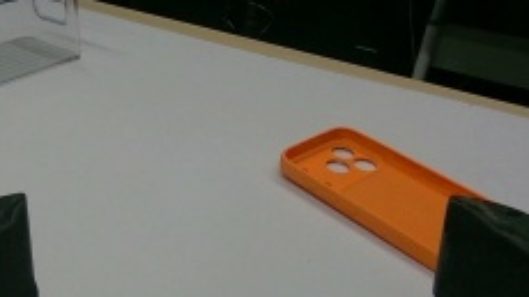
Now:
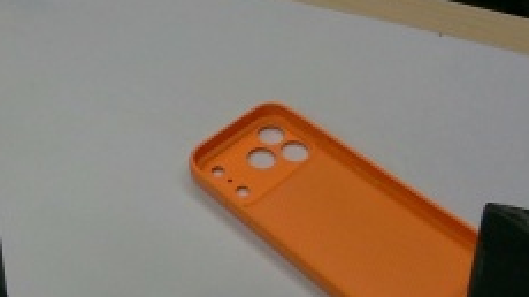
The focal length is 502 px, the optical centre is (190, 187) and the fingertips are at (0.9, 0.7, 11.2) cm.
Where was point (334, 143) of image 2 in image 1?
[400, 158]
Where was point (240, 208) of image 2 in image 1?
[331, 191]
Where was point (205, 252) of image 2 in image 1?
[299, 221]
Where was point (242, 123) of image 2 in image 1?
[322, 138]
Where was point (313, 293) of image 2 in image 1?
[396, 255]
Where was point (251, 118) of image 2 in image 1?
[328, 137]
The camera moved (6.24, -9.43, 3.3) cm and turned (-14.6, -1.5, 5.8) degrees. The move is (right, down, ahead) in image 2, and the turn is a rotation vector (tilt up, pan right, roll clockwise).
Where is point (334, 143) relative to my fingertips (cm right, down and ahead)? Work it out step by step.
Match in image 1: (400, 158)
Lens distortion: small
Without the rotation = (400, 158) rotated by (14.6, 1.5, -5.8) degrees = (417, 0)
Shift in y = 0 - 143 = -143 px
Pixels from centre = 0 - 187 = -187 px
Depth = (focal length * move down - pixels from centre * move ahead) / shift = (502 * (-9.43) - (-187) * 3.3) / (-143) = (-4733.86 - (-617.1)) / (-143) = -4116.76 / (-143) = 28.8 cm
Right of the camera = (x - centre x) * depth / focal length = (334 - 190) * 28.8 / 502 = 8.3 cm
Down from the camera = (y - centre y) * depth / focal length = (143 - 187) * 28.8 / 502 = -2.5 cm
Offset = (right, down, depth) - fingertips = (8.3, -2.5, 28.8) - (0.9, 0.7, 11.2) = (7.4, -3.2, 17.6) cm
Is that point where the fingertips would close? no
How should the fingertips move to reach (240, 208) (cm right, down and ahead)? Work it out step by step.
Match in image 1: (331, 191)
Lens distortion: small
Without the rotation = (331, 191) rotated by (14.6, 1.5, -5.8) degrees = (344, 44)
Shift in y = 44 - 208 = -164 px
Pixels from centre = 44 - 187 = -143 px
Depth = (focal length * move down - pixels from centre * move ahead) / shift = (502 * (-9.43) - (-143) * 3.3) / (-164) = (-4733.86 - (-471.9)) / (-164) = -4261.96 / (-164) = 26.0 cm
Right of the camera = (x - centre x) * depth / focal length = (240 - 190) * 26.0 / 502 = 2.6 cm
Down from the camera = (y - centre y) * depth / focal length = (208 - 187) * 26.0 / 502 = 1.1 cm
Offset = (right, down, depth) - fingertips = (2.6, 1.1, 26.0) - (0.9, 0.7, 11.2) = (1.7, 0.4, 14.8) cm
Is that point where the fingertips would close? no
